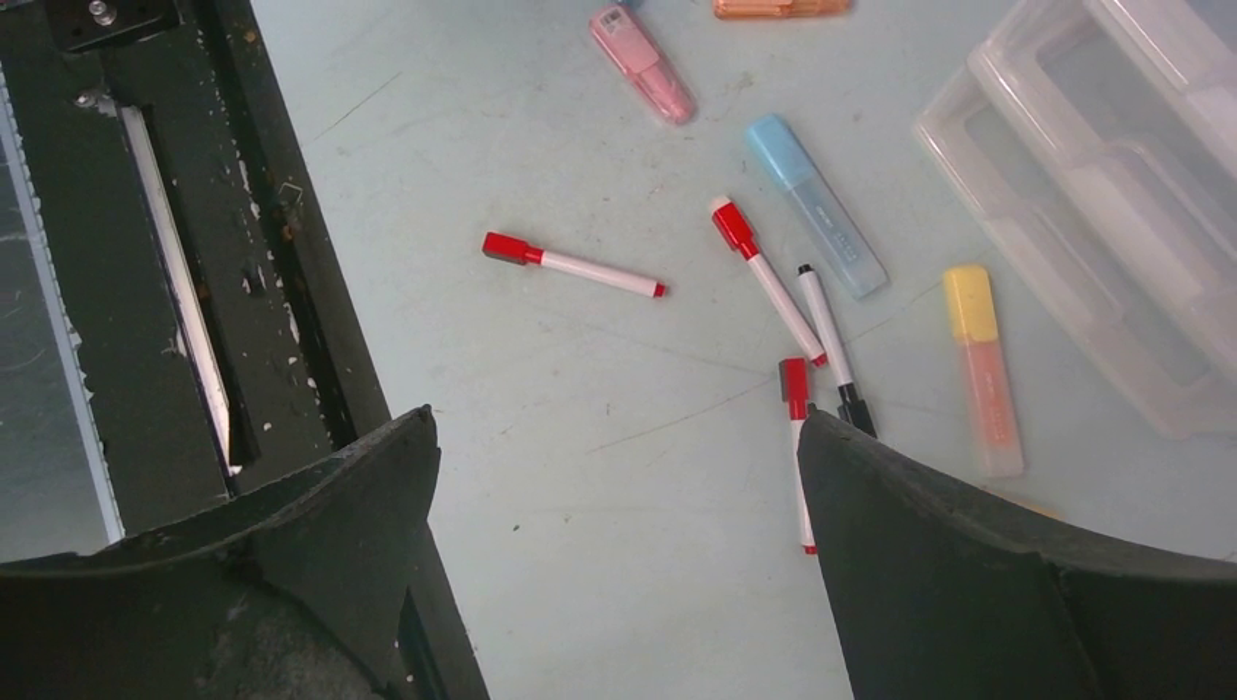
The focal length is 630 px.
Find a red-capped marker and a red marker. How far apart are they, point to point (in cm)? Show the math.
Red-capped marker: at (728, 218), depth ≈ 35.8 cm
Red marker: at (508, 248), depth ≈ 35.5 cm
Difference in the image plane ≈ 12.6 cm
Depth difference = 35.8 - 35.5 = 0.3 cm
Total distance = √(difference in the image plane² + depth difference²) = √(12.6² + 0.3²) = 12.6 cm
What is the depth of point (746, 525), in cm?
34.2
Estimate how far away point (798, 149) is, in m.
0.362
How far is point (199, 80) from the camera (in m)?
0.383
